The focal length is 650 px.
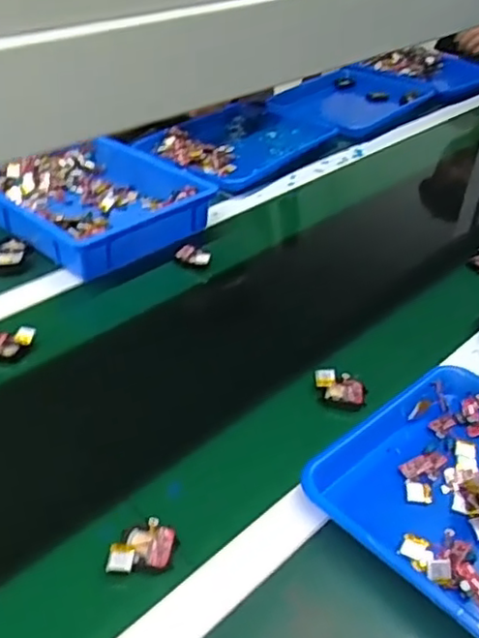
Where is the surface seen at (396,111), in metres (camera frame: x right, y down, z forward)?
(0.318, -0.420, 1.336)

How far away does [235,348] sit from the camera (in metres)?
1.368

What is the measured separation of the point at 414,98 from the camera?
4.564 ft

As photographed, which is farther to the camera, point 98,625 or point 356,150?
point 356,150

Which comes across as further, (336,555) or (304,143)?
(304,143)

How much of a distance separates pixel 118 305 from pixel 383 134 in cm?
70.7

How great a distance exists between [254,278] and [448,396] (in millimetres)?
823

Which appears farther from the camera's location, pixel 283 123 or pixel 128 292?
pixel 283 123

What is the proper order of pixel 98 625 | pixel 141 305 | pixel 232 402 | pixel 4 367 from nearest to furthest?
pixel 98 625 < pixel 4 367 < pixel 141 305 < pixel 232 402

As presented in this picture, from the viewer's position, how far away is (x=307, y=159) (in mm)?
1141

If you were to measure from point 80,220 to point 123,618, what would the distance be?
0.578 metres

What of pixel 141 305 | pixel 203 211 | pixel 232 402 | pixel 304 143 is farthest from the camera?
pixel 232 402

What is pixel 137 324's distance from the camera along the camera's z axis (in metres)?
1.351

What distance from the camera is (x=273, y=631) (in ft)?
1.511

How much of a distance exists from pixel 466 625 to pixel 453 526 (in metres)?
0.098

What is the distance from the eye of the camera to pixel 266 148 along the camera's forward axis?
117.6 centimetres

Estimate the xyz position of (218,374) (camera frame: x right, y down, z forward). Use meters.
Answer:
(-0.045, 0.116, 1.354)

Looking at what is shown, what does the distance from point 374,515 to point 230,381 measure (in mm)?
822

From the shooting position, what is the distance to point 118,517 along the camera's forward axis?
0.536 metres

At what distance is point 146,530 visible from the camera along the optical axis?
1.708 ft

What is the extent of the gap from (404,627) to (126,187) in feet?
2.474

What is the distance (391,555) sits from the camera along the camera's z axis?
497 millimetres

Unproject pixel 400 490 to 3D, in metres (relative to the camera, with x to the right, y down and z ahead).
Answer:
(0.142, 0.151, 0.568)
